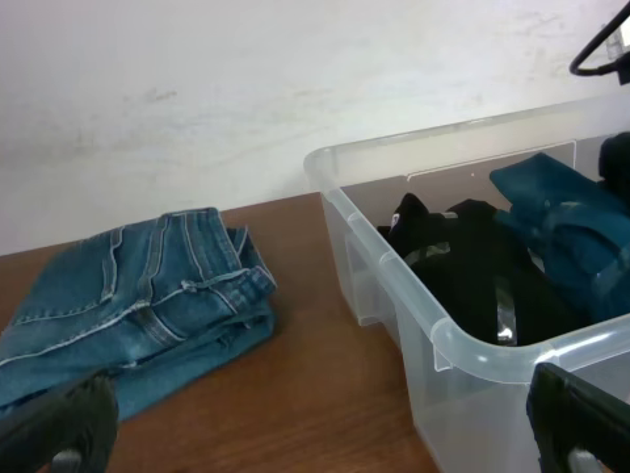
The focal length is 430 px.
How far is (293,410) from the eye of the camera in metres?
0.311

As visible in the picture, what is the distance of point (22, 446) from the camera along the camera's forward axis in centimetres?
6.8

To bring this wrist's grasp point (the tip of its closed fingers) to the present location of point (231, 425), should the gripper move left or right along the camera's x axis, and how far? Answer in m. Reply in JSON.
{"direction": "left", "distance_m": 0.061}

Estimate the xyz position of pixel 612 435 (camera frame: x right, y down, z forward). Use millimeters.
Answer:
(48, 32, 67)

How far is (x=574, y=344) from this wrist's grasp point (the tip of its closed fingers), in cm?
11.7

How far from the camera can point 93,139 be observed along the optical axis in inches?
22.07

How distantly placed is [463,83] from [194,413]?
1.888 feet

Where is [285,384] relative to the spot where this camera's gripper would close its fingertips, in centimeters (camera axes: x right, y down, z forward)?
(-2.4, 8.1, 23.8)

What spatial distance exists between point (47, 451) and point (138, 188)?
573 millimetres

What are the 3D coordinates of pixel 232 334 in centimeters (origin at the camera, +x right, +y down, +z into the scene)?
(-6.7, 8.0, 35.2)

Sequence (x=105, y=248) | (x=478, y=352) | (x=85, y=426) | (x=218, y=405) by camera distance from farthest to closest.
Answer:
1. (x=105, y=248)
2. (x=218, y=405)
3. (x=478, y=352)
4. (x=85, y=426)

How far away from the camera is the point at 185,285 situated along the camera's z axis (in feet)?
1.150

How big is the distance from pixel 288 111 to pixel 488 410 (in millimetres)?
491

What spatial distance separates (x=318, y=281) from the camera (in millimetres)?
450

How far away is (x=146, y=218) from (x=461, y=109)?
1.646ft

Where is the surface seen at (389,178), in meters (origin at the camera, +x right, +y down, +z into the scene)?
(0.071, -0.056, 0.406)

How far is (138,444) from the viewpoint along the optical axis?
30.0 cm

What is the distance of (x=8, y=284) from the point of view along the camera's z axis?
0.525 meters

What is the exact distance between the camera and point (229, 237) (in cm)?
46.4

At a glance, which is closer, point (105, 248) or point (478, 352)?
point (478, 352)

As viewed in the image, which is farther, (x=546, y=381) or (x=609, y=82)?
(x=609, y=82)

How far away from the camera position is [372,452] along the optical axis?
274 millimetres

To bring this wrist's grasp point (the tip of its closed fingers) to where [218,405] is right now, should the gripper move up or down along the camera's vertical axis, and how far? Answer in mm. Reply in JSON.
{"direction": "down", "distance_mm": 94}

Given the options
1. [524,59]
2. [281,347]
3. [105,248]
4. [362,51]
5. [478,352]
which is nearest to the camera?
[478,352]

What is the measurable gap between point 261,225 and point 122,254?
196mm

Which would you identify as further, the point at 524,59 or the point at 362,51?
the point at 524,59

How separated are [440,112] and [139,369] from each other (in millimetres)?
543
